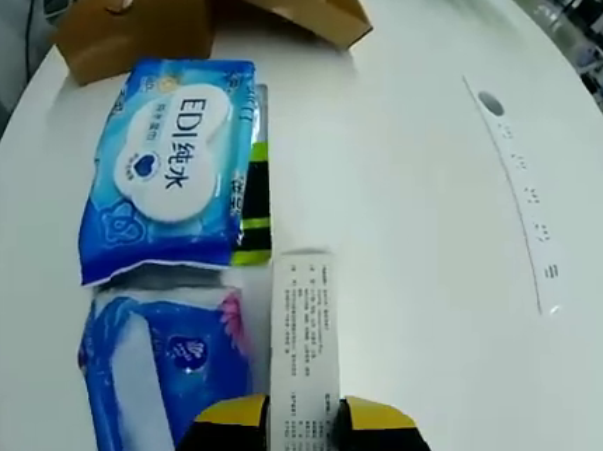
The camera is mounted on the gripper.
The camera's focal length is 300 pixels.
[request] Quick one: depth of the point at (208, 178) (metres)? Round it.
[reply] approx. 0.17m
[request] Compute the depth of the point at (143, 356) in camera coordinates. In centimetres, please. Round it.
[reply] approx. 11cm
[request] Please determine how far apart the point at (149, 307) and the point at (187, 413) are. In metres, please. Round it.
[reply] approx. 0.05m
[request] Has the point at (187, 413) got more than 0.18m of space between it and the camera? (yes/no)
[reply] no
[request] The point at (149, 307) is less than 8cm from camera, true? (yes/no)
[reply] no
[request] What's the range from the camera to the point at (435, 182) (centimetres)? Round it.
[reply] approx. 23cm
